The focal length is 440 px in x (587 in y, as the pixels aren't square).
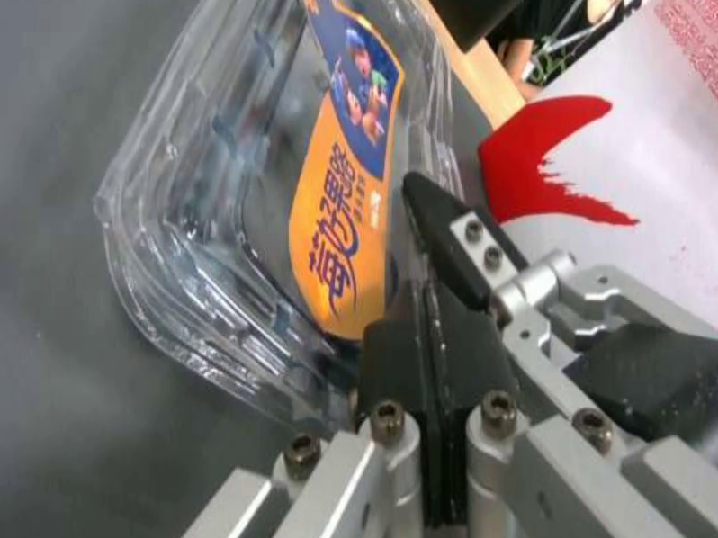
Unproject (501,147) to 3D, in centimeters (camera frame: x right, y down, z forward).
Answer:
(11.1, -7.0, 33.6)

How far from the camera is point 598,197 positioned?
0.252 metres

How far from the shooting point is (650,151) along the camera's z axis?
0.236 metres

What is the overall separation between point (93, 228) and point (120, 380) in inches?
1.11

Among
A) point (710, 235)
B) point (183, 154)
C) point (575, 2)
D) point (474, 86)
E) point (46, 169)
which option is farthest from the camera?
point (575, 2)

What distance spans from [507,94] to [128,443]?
60.4cm

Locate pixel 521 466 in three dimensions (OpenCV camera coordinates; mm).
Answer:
(32, 30, 86)

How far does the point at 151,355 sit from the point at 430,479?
0.223 feet

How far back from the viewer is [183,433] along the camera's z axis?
0.101m

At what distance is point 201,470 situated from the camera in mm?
101

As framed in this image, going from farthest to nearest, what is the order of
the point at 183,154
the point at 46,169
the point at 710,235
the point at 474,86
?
1. the point at 474,86
2. the point at 710,235
3. the point at 183,154
4. the point at 46,169

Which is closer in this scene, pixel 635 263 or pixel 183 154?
pixel 183 154

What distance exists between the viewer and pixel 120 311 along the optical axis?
10.1 cm

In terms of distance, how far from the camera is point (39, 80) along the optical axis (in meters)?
0.108

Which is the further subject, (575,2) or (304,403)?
(575,2)

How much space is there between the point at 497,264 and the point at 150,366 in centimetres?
10.2

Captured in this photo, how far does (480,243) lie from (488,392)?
0.058m

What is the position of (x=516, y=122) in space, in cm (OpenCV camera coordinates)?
(12.1, -8.4, 33.3)

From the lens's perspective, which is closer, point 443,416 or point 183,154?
point 443,416

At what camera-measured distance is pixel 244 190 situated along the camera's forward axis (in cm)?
14.3

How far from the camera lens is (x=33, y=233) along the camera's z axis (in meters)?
0.095

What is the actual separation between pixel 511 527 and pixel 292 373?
0.227ft

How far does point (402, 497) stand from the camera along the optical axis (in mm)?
96
